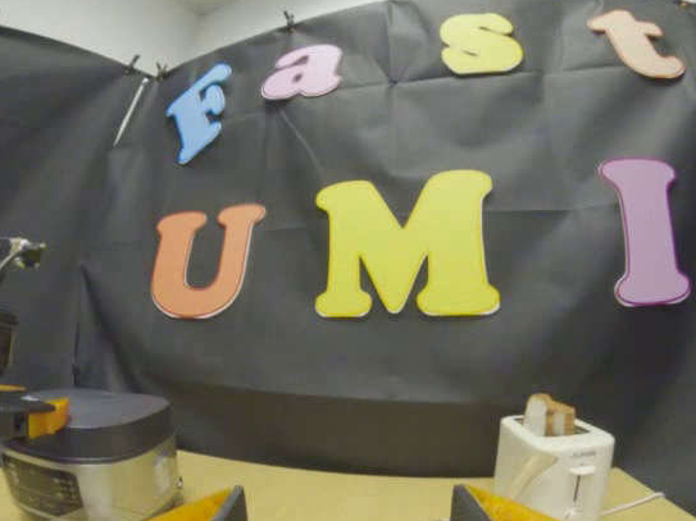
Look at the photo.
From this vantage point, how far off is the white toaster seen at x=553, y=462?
~0.393 meters
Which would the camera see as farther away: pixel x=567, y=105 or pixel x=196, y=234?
pixel x=196, y=234
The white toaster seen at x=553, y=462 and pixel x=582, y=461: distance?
~0.048 meters
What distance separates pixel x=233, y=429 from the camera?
~0.830 meters
